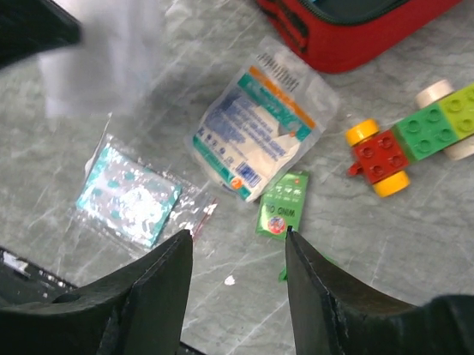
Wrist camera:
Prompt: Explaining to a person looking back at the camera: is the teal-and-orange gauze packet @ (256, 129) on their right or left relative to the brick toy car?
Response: Right.

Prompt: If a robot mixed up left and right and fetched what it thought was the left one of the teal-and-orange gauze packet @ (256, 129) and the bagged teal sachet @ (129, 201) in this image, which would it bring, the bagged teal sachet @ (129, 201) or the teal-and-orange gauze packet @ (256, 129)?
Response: The teal-and-orange gauze packet.

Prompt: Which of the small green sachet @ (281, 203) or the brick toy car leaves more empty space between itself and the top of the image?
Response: The small green sachet.

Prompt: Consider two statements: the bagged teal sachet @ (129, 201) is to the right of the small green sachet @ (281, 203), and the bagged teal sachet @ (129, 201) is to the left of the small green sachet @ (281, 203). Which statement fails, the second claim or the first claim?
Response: The first claim.

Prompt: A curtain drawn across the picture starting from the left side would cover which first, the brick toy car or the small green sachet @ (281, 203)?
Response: The small green sachet.

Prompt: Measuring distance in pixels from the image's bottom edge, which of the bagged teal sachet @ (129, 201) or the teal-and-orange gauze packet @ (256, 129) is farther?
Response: The teal-and-orange gauze packet.

